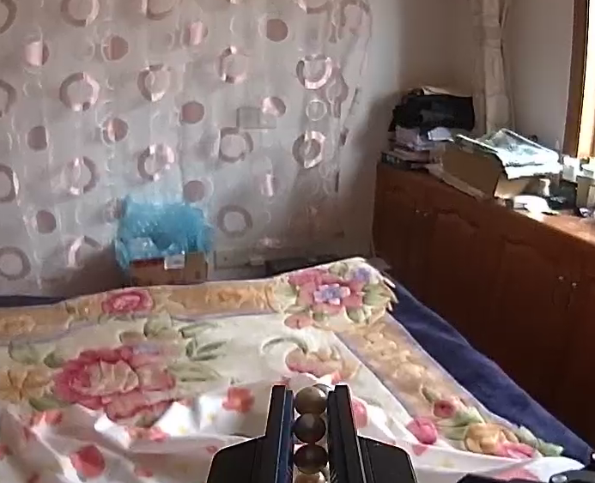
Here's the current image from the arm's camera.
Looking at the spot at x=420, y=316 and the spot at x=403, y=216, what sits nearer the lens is the spot at x=420, y=316.
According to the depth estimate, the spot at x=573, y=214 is 1.65 m from the camera.
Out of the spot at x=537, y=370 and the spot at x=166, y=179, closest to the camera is the spot at x=537, y=370.
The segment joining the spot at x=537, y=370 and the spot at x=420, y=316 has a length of 0.56 m.
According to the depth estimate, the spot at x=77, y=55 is 1.76 m from the camera.
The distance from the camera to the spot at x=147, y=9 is 1.80 m.
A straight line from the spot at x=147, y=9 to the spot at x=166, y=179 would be 0.69 m long.
